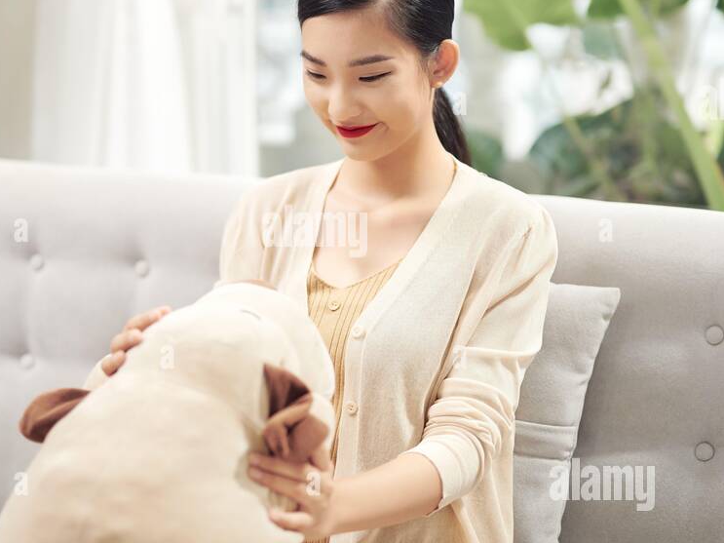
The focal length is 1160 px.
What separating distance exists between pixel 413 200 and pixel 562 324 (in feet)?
0.87

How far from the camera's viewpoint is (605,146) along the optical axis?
295cm

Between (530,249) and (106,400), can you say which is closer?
(106,400)

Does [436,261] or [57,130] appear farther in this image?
[57,130]

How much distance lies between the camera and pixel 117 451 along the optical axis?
3.28 ft

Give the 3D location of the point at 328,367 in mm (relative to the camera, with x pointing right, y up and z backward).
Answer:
(-33, -95, -1153)

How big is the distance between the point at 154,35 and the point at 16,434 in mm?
1334

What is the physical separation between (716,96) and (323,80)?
6.05 feet

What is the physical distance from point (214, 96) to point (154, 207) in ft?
4.04

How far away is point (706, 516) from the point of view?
56.8 inches

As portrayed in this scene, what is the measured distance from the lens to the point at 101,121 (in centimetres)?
278

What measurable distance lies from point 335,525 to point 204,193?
2.30ft

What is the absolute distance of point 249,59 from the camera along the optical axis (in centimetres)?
293

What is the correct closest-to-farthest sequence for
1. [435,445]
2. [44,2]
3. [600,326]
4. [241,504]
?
[241,504], [435,445], [600,326], [44,2]

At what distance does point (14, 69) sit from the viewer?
2989mm

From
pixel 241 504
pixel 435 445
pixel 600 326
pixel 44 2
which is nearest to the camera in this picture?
pixel 241 504

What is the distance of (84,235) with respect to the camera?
5.63 feet

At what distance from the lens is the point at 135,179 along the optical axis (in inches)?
68.4

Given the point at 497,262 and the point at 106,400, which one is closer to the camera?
the point at 106,400

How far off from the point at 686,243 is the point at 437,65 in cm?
44

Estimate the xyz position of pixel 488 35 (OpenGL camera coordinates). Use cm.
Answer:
(31, 57, -283)

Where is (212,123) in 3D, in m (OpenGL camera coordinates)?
(-0.37, 0.37, -2.89)

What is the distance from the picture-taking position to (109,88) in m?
2.77
